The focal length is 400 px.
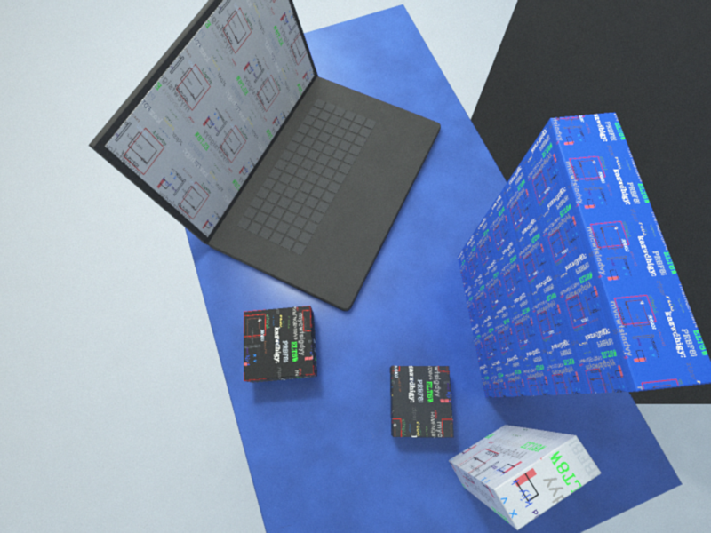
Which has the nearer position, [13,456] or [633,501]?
[633,501]

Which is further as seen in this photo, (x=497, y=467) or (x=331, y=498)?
(x=331, y=498)

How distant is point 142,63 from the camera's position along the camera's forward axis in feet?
6.13

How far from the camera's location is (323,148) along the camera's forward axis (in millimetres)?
646

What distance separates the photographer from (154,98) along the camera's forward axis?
17.32 inches

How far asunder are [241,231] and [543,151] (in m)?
0.43

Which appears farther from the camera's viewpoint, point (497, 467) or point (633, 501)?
point (633, 501)

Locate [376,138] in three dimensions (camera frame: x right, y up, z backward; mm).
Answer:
(34, 211, -652)

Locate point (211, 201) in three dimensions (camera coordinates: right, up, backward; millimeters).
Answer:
(-207, 93, -569)

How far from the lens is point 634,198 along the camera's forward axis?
28.3 centimetres

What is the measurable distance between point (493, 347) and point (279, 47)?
51.7 centimetres

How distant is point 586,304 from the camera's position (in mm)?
285

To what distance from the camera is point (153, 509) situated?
127.1cm

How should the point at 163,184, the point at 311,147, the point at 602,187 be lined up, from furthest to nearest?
the point at 311,147
the point at 163,184
the point at 602,187

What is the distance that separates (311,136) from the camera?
65.3cm

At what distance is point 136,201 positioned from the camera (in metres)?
1.63

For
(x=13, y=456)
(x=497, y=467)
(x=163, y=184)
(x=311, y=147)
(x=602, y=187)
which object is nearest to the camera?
(x=602, y=187)

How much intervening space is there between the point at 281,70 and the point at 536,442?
59.5cm

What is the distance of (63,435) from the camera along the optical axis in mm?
1344

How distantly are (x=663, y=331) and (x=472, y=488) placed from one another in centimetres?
28.2

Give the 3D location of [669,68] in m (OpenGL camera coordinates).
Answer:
(0.490, 0.309, -0.621)

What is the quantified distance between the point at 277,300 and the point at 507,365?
12.50 inches

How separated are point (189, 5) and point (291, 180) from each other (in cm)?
193.3
